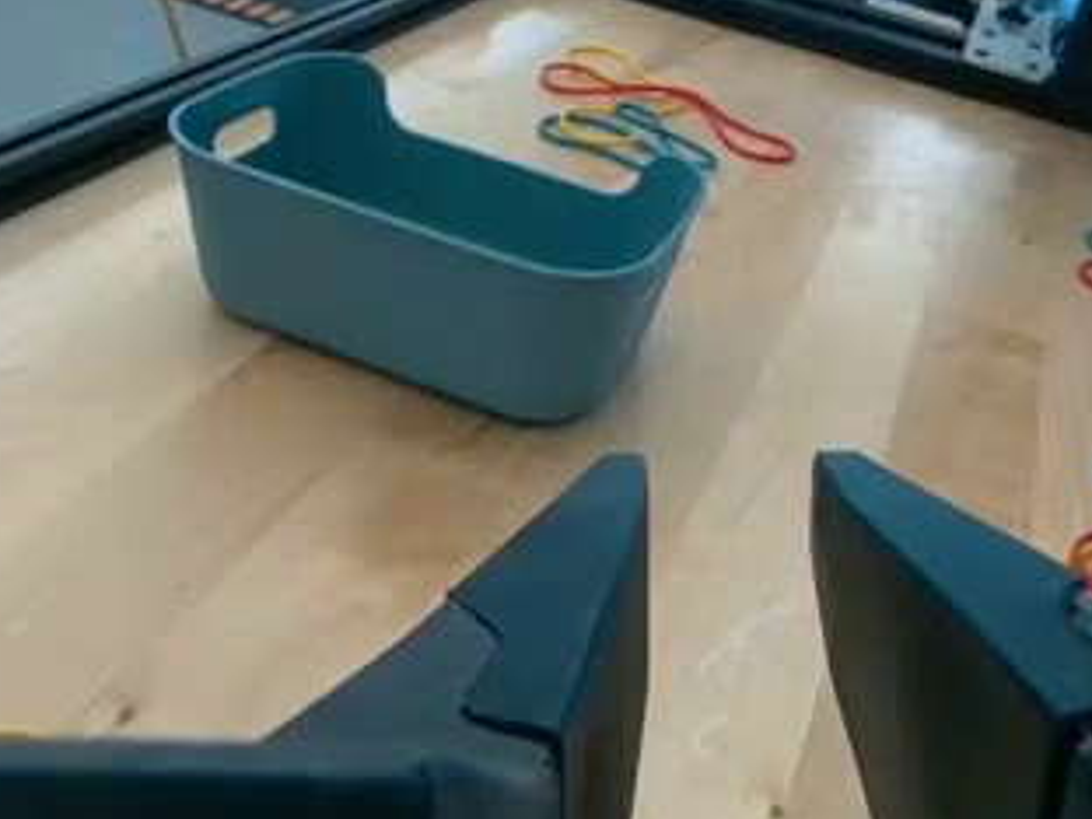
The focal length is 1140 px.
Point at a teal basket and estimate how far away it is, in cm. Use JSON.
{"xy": [432, 260], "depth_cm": 30.9}
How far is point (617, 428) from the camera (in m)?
0.349
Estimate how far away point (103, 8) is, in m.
2.893
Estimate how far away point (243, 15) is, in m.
2.969
